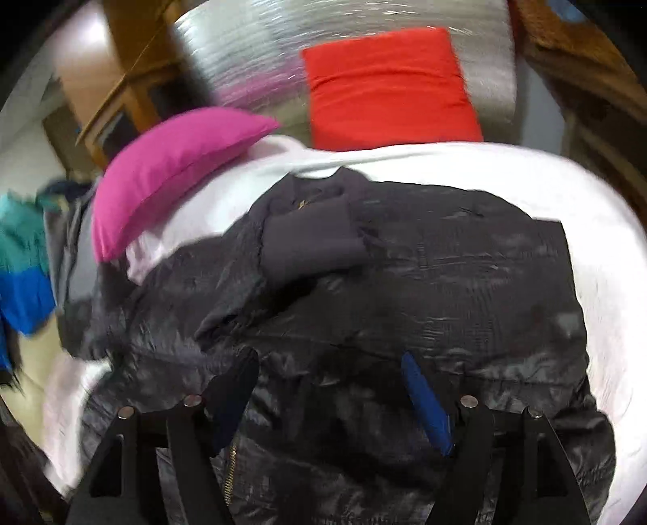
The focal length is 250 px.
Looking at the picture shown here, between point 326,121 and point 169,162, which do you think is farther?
point 326,121

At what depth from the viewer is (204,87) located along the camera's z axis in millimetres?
547

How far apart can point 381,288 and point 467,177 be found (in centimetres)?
22.7

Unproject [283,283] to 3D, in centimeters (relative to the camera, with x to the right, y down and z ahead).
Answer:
(-3.3, -0.1, 18.1)

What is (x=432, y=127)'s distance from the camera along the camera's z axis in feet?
1.279

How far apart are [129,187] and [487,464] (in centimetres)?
44.2

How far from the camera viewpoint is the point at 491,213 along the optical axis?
0.184 m

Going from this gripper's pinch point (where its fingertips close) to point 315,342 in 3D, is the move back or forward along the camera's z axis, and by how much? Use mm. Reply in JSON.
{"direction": "forward", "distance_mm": 33}

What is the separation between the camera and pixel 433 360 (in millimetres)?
133

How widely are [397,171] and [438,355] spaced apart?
0.276 metres

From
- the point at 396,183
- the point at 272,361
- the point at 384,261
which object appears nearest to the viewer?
the point at 272,361

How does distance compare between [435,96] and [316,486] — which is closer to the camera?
[316,486]

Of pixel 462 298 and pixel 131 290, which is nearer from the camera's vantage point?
pixel 462 298

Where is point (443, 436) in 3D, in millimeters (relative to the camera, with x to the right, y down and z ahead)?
(34, 45, 58)

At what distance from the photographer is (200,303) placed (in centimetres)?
22.4

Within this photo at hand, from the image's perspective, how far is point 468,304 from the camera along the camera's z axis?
146mm

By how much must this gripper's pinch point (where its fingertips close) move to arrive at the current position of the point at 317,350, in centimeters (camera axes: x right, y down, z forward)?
(-0.8, 0.6, 2.8)

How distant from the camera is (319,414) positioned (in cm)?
13.2

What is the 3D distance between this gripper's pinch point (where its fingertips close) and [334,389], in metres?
0.028

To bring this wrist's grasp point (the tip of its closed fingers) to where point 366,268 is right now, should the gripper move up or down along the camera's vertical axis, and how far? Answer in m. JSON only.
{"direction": "up", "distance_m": 0.049}

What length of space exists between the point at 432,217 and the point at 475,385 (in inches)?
5.94

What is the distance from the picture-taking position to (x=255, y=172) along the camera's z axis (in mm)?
355

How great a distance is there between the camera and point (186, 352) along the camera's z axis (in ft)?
0.623

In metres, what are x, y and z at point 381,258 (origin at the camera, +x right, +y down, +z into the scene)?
(0.043, -0.021, 0.196)

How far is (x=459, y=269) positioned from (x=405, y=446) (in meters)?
0.126

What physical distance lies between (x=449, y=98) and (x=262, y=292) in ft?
1.747

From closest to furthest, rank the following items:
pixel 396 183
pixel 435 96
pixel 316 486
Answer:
pixel 316 486 → pixel 396 183 → pixel 435 96
